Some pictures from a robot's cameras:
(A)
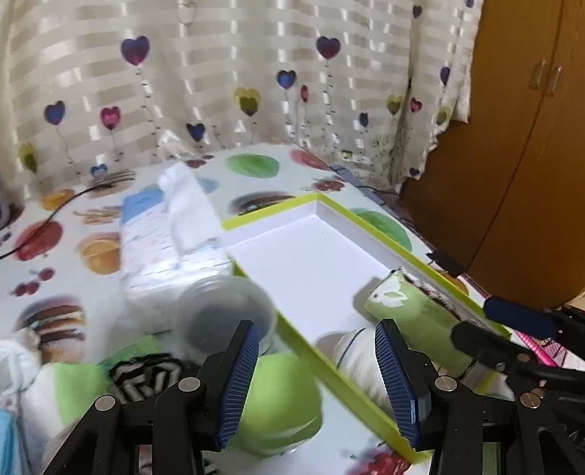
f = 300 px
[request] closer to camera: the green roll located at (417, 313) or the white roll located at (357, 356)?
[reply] white roll
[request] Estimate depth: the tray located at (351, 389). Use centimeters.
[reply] 17.5
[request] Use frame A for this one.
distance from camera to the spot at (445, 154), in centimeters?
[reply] 91.6
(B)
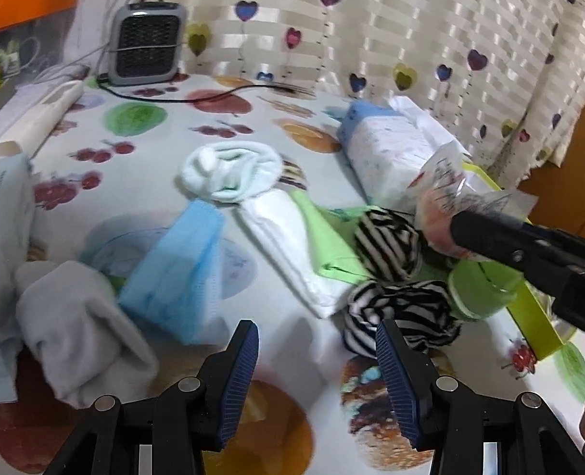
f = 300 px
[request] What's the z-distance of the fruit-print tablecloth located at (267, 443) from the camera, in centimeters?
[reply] 12.1
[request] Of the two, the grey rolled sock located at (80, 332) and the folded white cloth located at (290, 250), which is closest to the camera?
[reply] grey rolled sock
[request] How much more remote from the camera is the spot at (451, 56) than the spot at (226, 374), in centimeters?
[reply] 48.2
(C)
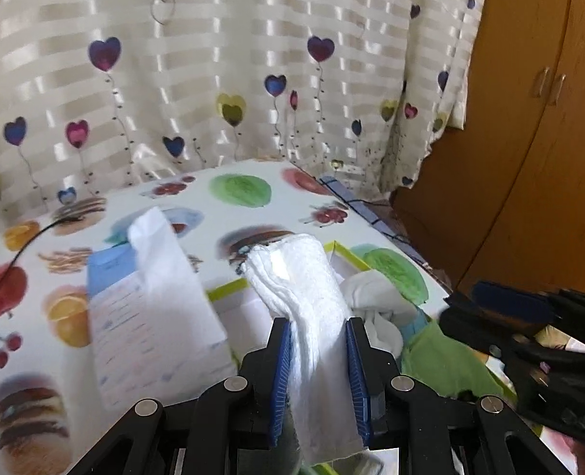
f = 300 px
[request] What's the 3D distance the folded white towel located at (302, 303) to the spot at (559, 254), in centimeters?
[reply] 90.9
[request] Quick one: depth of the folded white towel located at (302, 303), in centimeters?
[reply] 12.3
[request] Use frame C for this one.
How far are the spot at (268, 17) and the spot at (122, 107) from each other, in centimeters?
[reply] 31.2
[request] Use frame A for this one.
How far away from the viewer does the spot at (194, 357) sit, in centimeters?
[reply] 16.0
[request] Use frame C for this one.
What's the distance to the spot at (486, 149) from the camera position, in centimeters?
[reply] 74.1
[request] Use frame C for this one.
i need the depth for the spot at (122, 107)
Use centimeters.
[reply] 44.3
